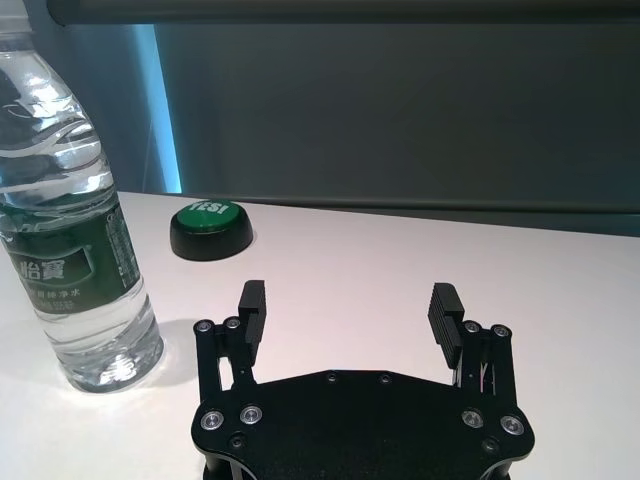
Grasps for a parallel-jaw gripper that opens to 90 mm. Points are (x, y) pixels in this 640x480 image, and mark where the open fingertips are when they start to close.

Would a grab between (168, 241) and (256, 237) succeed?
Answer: Yes

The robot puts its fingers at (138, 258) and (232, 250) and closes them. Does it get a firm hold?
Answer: No

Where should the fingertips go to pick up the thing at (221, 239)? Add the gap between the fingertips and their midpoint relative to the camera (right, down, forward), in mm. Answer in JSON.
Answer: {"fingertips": [[168, 246], [256, 232]], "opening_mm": 90, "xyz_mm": [-113, -5, 409]}

